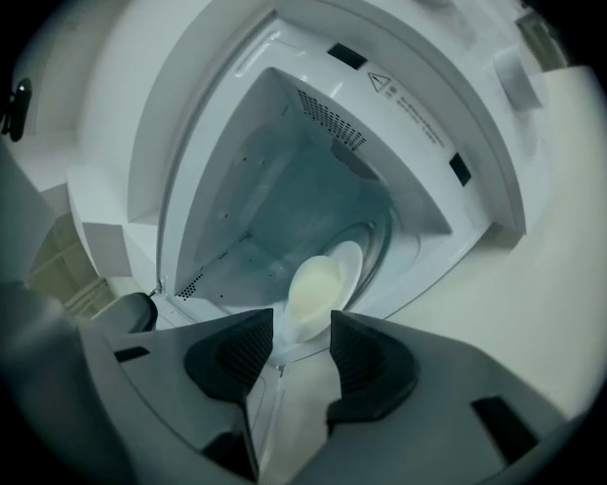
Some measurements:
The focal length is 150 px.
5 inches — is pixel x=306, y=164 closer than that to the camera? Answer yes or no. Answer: No
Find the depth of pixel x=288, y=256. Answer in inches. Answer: 16.7 inches
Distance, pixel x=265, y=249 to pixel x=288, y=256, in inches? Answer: 2.6 inches
